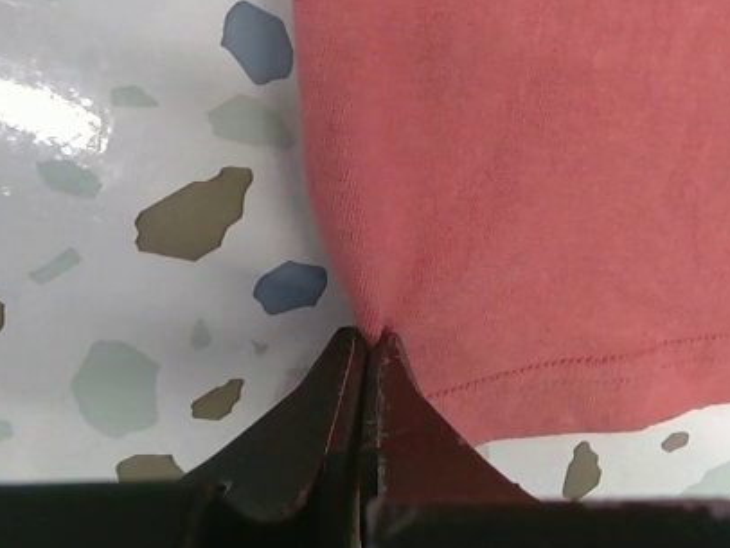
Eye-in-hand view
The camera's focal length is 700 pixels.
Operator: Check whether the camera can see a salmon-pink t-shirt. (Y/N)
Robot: Y
